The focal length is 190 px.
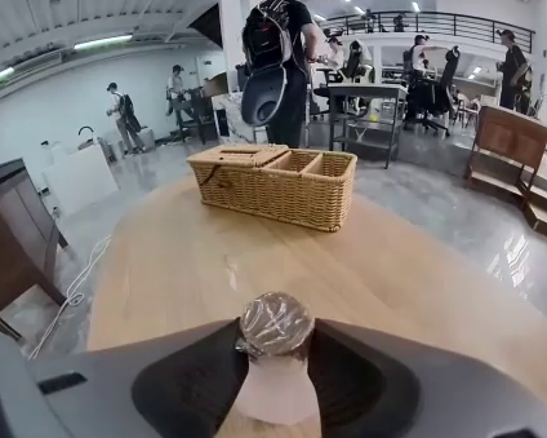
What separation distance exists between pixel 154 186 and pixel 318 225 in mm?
2205

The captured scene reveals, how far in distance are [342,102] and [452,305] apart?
2.92m

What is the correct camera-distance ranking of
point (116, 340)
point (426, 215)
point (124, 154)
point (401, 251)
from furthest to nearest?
point (124, 154) → point (426, 215) → point (401, 251) → point (116, 340)

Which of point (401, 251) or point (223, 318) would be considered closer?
point (223, 318)

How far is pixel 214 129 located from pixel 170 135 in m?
2.12

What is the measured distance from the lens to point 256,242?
0.31 meters

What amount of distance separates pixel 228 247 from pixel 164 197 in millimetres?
316

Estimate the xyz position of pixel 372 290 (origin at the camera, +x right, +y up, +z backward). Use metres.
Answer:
(0.119, -0.085, -0.212)

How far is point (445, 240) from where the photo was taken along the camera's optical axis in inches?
35.21

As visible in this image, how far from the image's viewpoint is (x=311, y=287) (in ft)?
0.74

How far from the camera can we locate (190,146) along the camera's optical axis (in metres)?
3.66

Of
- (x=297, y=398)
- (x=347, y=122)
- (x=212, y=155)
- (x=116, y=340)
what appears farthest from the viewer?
(x=347, y=122)

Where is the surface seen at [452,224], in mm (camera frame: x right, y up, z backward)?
(1163, -21, -1004)

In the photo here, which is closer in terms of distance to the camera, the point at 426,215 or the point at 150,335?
the point at 150,335

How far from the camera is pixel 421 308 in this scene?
180 millimetres

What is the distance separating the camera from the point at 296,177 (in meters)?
0.28

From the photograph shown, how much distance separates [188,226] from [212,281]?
0.512ft

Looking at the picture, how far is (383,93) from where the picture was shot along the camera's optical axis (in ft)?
4.90

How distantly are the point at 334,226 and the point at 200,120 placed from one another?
15.231 feet

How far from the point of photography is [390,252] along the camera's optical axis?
25.8cm

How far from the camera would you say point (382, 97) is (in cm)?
153.8

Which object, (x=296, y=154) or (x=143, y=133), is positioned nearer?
(x=296, y=154)

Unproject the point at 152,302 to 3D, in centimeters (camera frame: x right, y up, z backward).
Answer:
(-16.0, -10.9, -22.1)
